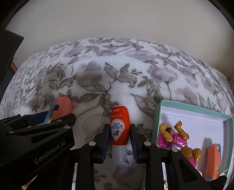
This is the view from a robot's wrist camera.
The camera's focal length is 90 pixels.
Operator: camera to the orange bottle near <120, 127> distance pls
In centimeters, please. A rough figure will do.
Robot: 10
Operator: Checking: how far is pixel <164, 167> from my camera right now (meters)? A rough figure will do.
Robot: 0.08
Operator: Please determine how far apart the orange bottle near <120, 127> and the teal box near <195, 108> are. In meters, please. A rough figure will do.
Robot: 0.12
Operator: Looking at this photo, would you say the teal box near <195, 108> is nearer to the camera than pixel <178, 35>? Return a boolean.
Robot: True
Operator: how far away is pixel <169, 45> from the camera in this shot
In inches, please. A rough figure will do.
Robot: 10
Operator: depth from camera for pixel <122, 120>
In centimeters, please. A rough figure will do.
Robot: 11
